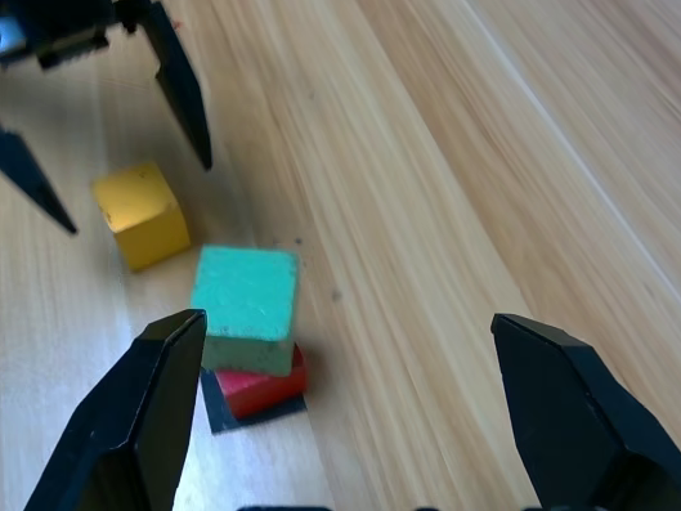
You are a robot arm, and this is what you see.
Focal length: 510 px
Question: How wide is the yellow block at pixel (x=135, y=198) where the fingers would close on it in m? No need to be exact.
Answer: Probably around 0.04 meters.

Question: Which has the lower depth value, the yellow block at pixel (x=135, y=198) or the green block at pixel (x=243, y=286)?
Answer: The green block.

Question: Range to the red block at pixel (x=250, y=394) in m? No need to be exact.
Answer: About 0.24 meters.

